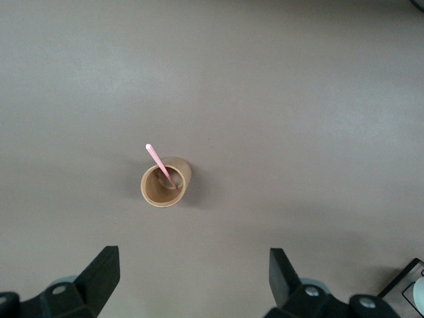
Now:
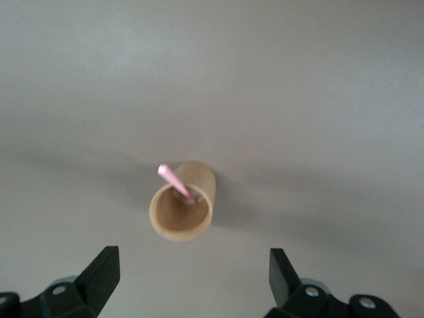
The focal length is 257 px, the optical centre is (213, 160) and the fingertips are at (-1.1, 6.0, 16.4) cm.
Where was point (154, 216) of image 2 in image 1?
[144, 191]
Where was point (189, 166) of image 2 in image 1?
[169, 158]
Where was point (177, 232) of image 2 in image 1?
[161, 202]
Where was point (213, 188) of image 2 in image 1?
[188, 173]
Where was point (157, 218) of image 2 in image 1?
[146, 193]
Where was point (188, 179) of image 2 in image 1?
[167, 163]
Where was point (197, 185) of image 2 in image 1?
[174, 166]
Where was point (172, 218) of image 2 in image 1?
[158, 195]
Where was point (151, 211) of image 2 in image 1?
[141, 187]
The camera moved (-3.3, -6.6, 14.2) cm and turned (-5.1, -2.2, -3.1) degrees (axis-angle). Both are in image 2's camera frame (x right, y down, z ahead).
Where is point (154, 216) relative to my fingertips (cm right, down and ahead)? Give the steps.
Match in image 1: (144, 191)
Lens distortion: small
With the camera's turn undone = (144, 191) rotated by (5.1, 2.2, 3.1) degrees = (154, 164)
Shift in y = 164 − 216 = -52 px
Pixels from centre = 164 − 160 = 4 px
Depth = (focal length × move down − pixels from centre × move ahead) / shift = (257 × (-6.6) − 4 × 14.2) / (-52) = (-1696.2 − 56.8) / (-52) = -1753 / (-52) = 33.7 cm
Right of the camera = (x − centre x) × depth / focal length = (154 − 213) × 33.7 / 257 = -7.7 cm
Down from the camera = (y − centre y) × depth / focal length = (216 − 160) × 33.7 / 257 = 7.3 cm
From the fingertips = (right, down, depth) − fingertips = (-7.7, 7.3, 33.7) − (-1.1, 6.0, 16.4) = (-6.6, 1.3, 17.3) cm
Between the fingers? no
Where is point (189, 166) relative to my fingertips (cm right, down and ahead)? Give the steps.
Match in image 1: (169, 158)
Lens distortion: small
With the camera's turn undone = (169, 158) rotated by (5.1, 2.2, 3.1) degrees = (180, 133)
Shift in y = 133 − 166 = -33 px
Pixels from centre = 133 − 160 = -27 px
Depth = (focal length × move down − pixels from centre × move ahead) / shift = (257 × (-6.6) − (-27) × 14.2) / (-33) = (-1696.2 − (-383.4)) / (-33) = -1312.8 / (-33) = 39.8 cm
Right of the camera = (x − centre x) × depth / focal length = (189 − 213) × 39.8 / 257 = -3.7 cm
Down from the camera = (y − centre y) × depth / focal length = (166 − 160) × 39.8 / 257 = 0.9 cm
From the fingertips = (right, down, depth) − fingertips = (-3.7, 0.9, 39.8) − (-1.1, 6.0, 16.4) = (-2.6, -5.1, 23.4) cm
Between the fingers? no
